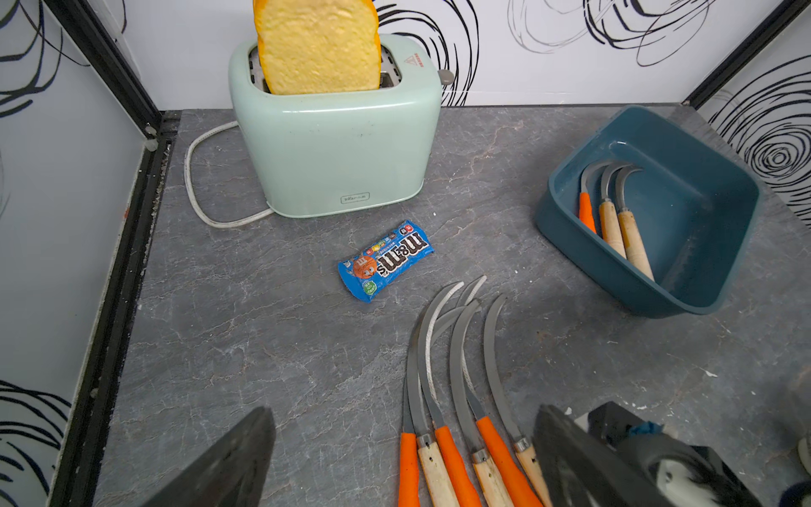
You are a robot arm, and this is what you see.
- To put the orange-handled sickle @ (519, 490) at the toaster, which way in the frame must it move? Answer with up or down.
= up
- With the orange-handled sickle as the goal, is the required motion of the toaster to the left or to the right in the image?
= right
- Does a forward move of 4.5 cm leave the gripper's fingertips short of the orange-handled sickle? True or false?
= True.
